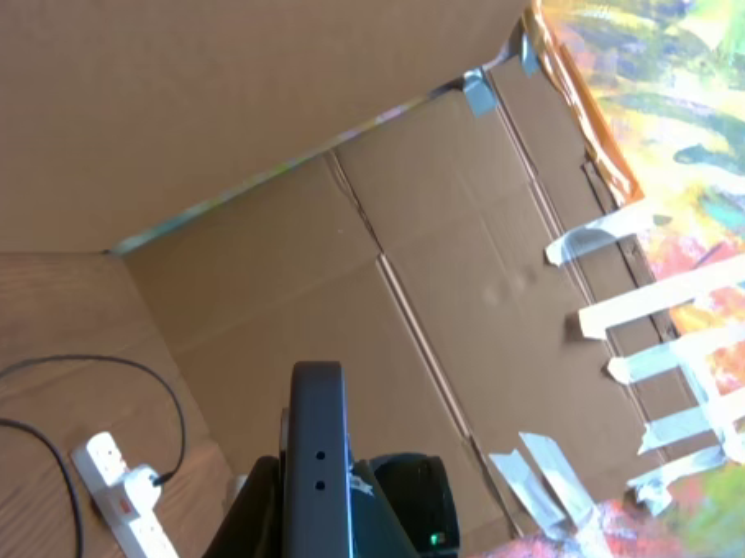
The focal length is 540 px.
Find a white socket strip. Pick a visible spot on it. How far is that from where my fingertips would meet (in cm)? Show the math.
Where the fingertips would meet: at (317, 485), depth ~ 9.5 cm
White socket strip: at (127, 501), depth ~ 60.2 cm
Ahead = object depth - fingertip depth = 60.2 - 9.5 = 50.7 cm
Right of the fingertips ~ -22.1 cm
Down from the fingertips ~ 19.9 cm
Straight-line distance = sqrt(ahead**2 + right**2 + down**2) = sqrt(50.7**2 + (-22.1)**2 + 19.9**2) = 58.8 cm
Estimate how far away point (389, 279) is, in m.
0.972
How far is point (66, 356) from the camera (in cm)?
69.3
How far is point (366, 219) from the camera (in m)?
0.968
